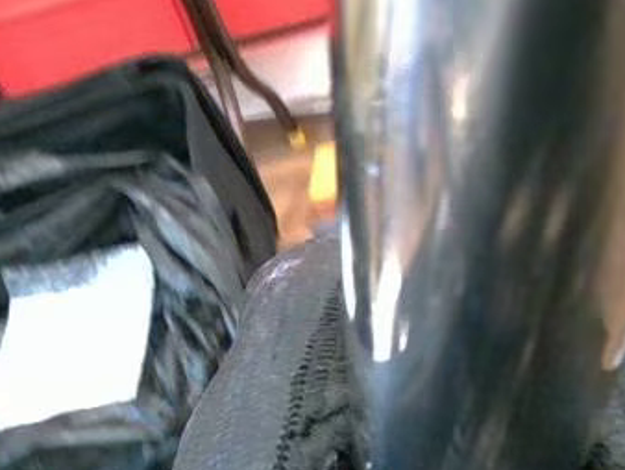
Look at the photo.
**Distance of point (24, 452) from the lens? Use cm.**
roughly 58.2 cm

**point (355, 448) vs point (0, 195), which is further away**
point (0, 195)

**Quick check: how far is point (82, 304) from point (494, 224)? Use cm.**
roughly 74.7 cm

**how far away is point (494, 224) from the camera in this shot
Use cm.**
roughly 5.0 cm

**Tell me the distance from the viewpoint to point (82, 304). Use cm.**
roughly 75.4 cm

